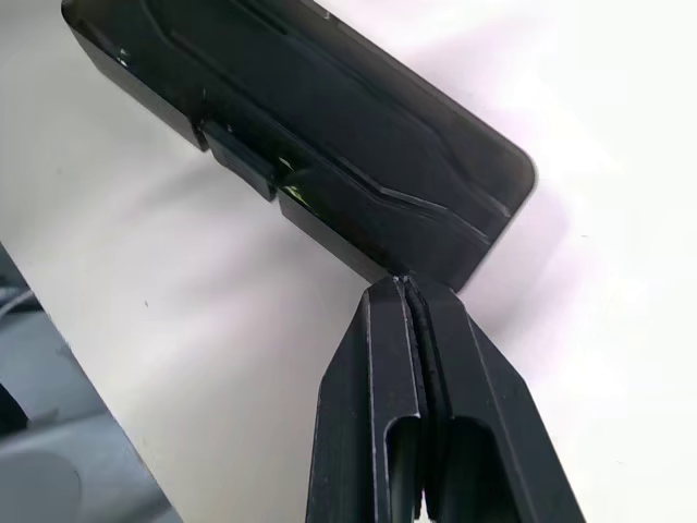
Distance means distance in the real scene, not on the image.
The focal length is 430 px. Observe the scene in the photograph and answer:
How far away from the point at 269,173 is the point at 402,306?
6.1 centimetres

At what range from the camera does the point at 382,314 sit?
2.89 inches

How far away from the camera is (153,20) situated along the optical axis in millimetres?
124

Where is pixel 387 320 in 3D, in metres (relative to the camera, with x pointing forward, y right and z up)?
(0.072, 0.007, -0.010)

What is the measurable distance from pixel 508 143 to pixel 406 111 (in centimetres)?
3.1

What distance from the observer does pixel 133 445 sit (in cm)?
15.0

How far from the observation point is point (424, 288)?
0.080 m

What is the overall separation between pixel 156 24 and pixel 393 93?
7.2cm

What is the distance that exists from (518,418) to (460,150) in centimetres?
8.0

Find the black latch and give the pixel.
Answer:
(241,159)

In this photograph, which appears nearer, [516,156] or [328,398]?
[328,398]

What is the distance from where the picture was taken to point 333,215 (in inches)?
4.49

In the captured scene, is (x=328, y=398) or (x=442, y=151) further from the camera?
(x=442, y=151)

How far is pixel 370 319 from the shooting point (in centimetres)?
7.2

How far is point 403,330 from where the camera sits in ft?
0.229

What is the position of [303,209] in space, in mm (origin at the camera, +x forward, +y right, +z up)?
(117, -11, 14)

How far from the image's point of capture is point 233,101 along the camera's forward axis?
11.9 cm

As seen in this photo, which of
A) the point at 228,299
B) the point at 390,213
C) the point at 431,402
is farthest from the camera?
the point at 228,299
